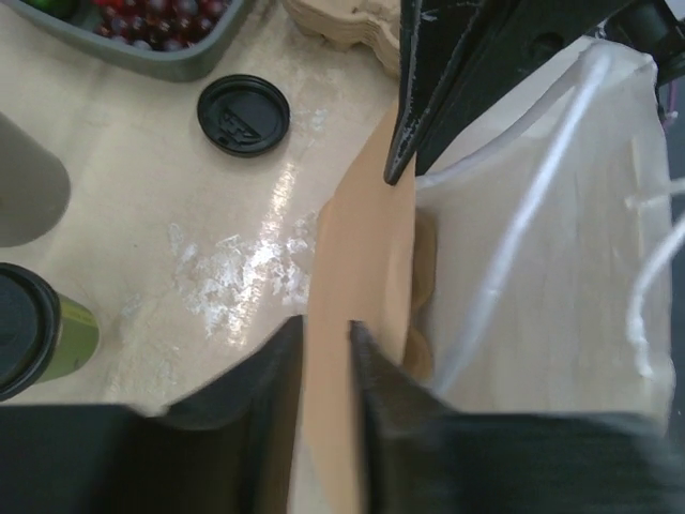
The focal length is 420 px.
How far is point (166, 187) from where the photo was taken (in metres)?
0.41

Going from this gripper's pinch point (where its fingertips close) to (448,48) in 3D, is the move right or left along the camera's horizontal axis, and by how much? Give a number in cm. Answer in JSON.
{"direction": "right", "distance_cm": 3.7}

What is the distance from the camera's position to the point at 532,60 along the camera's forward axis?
0.373 feet

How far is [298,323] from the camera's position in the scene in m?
0.14

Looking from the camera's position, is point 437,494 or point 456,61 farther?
point 456,61

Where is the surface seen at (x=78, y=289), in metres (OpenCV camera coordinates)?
(-0.250, 0.027, 0.381)

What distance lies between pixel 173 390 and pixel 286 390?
322 millimetres

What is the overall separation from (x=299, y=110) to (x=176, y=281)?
22.2 centimetres

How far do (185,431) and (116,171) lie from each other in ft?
1.45

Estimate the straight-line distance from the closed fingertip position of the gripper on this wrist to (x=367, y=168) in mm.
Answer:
100

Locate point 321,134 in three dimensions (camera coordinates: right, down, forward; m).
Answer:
(-0.030, -0.137, 0.453)

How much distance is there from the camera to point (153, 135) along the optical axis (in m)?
0.42

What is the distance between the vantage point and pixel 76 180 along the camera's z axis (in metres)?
0.40

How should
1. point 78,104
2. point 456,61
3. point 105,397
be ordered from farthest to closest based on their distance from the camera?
point 78,104, point 105,397, point 456,61

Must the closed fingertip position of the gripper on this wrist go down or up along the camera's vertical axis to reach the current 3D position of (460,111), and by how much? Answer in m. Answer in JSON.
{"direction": "up", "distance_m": 0.072}

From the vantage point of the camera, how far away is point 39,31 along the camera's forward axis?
43.0 centimetres

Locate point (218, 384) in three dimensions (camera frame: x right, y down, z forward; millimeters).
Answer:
(-27, 26, 87)

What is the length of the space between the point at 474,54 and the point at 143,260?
366 millimetres

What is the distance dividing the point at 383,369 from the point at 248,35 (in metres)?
0.48

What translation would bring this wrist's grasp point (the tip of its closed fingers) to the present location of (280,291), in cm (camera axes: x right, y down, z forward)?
(-5.9, 0.6, 26.0)

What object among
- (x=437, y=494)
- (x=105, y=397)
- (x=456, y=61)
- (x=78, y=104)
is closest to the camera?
(x=437, y=494)

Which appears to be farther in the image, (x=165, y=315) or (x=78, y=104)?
(x=78, y=104)

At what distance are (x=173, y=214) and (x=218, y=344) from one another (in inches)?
5.32

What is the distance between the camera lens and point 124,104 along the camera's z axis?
1.401 feet

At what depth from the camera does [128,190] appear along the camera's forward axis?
40.8cm

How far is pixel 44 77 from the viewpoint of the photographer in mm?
421

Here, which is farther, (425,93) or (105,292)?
(105,292)
